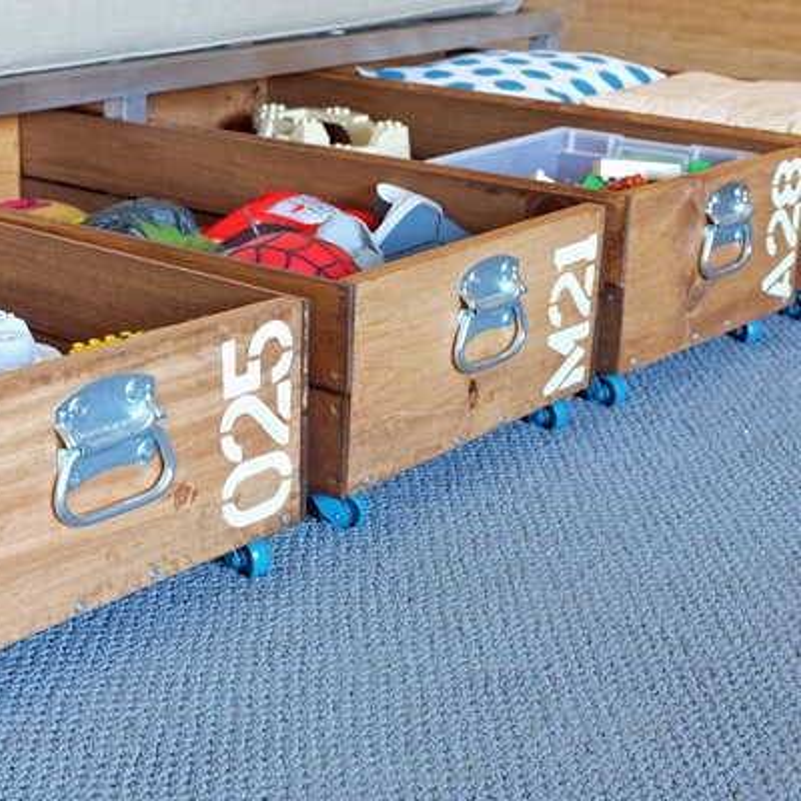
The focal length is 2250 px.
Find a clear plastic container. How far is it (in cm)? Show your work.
Pixel: (577, 153)
Opposite edges: (429, 161), (749, 153)
Span in pixels = √((749 - 429)² + (161 - 153)²) = 320 px
Real span ≈ 32.9 cm
Depth = focal length · real span / span in pixels = 2250 · 32.9 / 320 = 231.3 cm
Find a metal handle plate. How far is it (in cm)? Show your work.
Pixel: (111, 441)
Opposite edges: (79, 525), (137, 373)
Span in pixels = √((137 - 79)² + (525 - 373)²) = 163 px
Real span ≈ 11.4 cm
Depth = focal length · real span / span in pixels = 2250 · 11.4 / 163 = 157.4 cm
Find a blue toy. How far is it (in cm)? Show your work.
Pixel: (411, 223)
Opposite edges: (377, 213), (467, 237)
Span in pixels = √((467 - 377)² + (237 - 213)²) = 93 px
Real span ≈ 8.2 cm
Depth = focal length · real span / span in pixels = 2250 · 8.2 / 93 = 198.4 cm
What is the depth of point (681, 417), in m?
2.027
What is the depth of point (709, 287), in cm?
206.4
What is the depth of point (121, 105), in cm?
225.1
